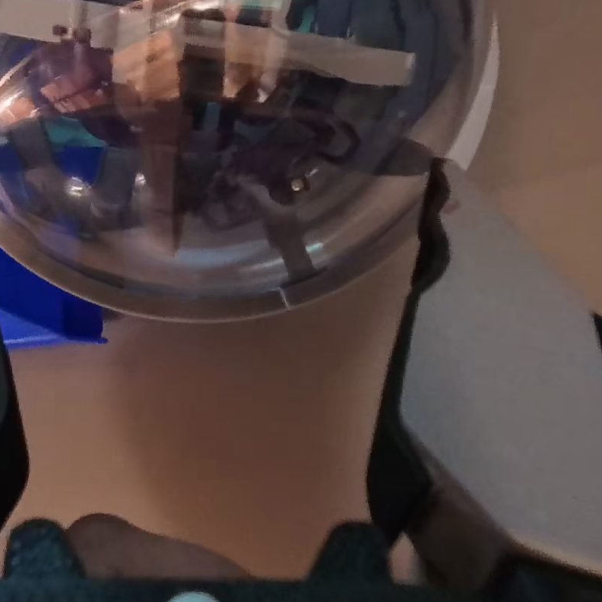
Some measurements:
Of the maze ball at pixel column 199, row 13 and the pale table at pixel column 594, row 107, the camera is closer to the maze ball.
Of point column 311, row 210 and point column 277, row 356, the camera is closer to point column 311, row 210.
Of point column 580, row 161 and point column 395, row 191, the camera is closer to point column 395, row 191.
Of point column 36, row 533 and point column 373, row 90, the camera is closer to point column 36, row 533.
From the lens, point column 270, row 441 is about 24.6 centimeters away.
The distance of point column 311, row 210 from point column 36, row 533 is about 8.3 centimeters.
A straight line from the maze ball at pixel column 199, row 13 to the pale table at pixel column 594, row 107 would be 15.0 centimeters long.
